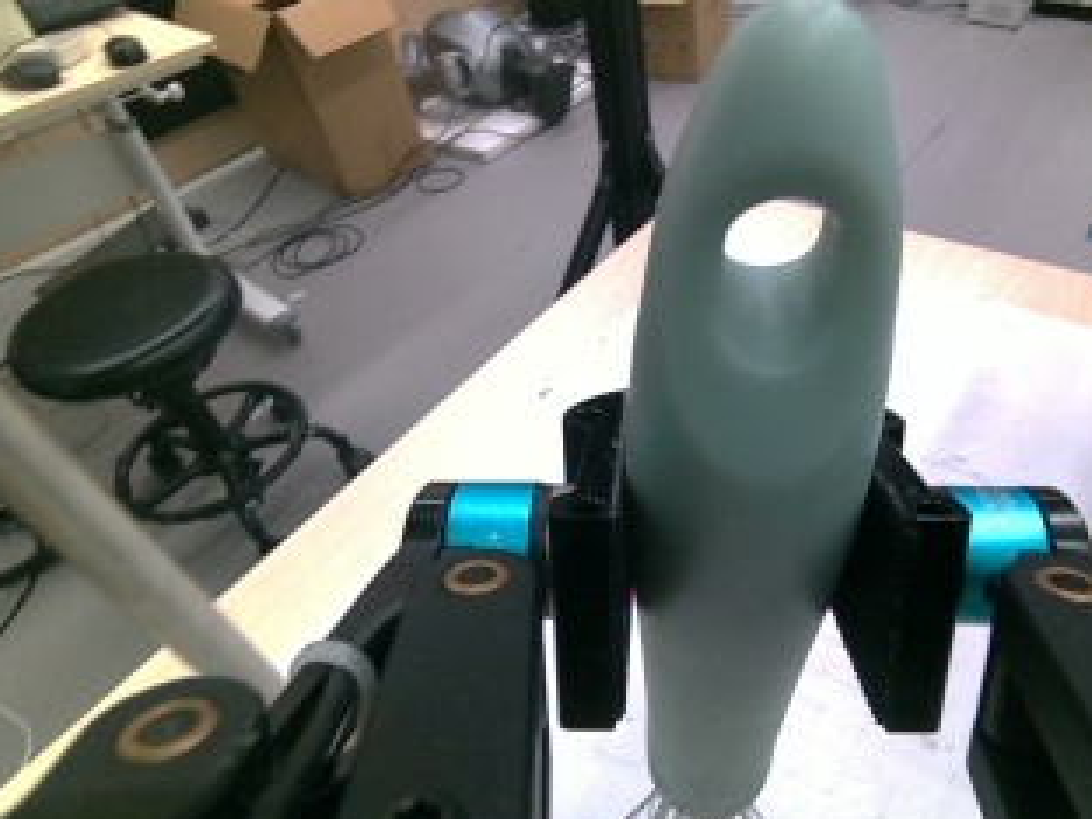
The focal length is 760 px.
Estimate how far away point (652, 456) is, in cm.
8.6
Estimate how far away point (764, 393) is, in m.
0.078
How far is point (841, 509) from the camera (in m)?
0.087
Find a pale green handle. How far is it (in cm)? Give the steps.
Pixel: (761, 341)
Opposite edges: (632, 388), (877, 426)
Size in pixels = √((877 − 632)² + (426 − 388)²) = 248 px
Physical size ≈ 2.7 cm
Distance from the camera = focal length × physical size ÷ size in pixels = 760 × 2.7 ÷ 248 = 8.3 cm
